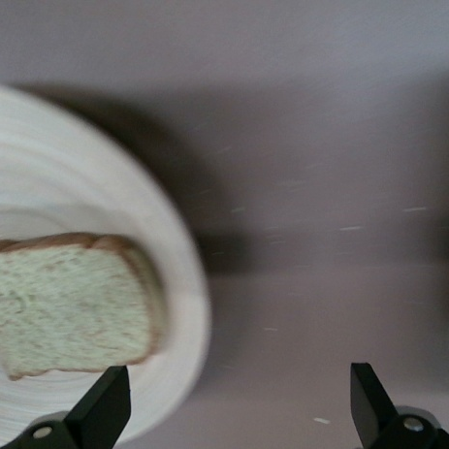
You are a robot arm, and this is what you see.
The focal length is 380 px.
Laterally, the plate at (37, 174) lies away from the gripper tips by one hundred forty-one millimetres left.
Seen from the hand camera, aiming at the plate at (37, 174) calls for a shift up.
